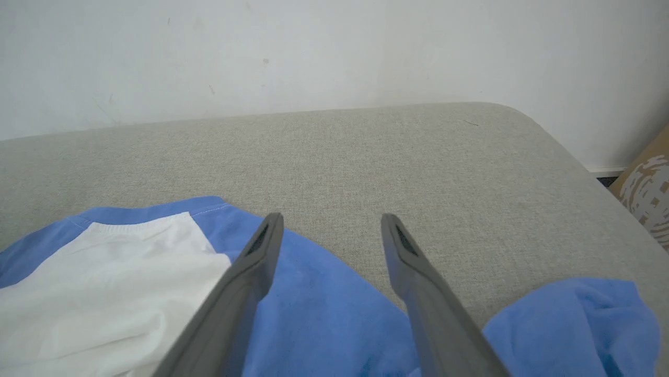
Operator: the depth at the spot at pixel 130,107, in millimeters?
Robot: 562 millimeters.
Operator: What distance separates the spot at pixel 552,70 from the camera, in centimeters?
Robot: 50.0 centimeters.
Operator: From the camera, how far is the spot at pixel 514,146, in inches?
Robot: 13.0 inches.
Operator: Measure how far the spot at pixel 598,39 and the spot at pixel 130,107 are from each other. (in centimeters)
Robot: 97.0 centimeters.
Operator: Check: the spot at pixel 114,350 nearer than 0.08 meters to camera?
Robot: No.
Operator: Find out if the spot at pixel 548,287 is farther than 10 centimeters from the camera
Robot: Yes.
